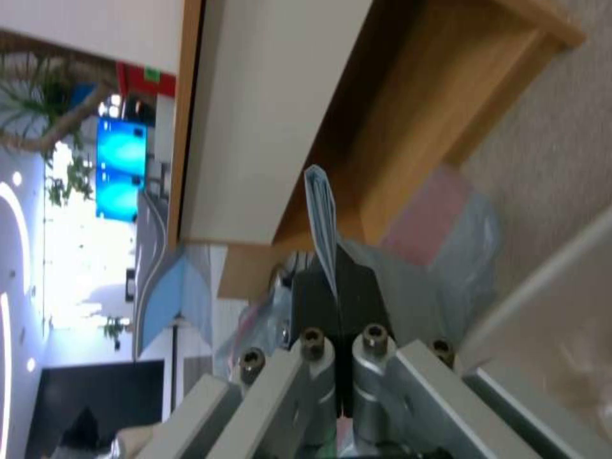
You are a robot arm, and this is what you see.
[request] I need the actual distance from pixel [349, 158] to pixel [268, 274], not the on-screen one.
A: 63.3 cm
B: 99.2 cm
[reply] A: 63.3 cm
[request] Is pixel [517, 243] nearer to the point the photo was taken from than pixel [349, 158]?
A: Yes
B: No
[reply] A: Yes
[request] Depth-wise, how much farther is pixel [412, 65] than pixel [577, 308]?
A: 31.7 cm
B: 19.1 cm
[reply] B: 19.1 cm
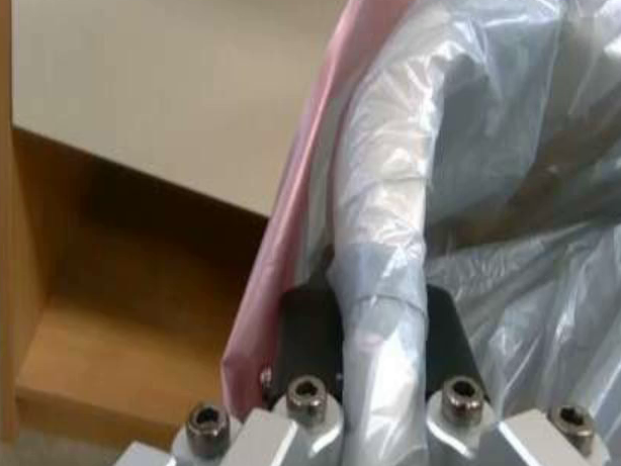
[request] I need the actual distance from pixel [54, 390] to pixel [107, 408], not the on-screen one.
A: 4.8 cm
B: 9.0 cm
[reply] A: 4.8 cm
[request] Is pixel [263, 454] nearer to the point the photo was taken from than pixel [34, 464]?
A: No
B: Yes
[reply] B: Yes
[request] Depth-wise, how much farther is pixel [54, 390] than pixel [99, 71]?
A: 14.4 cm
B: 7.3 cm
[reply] A: 14.4 cm
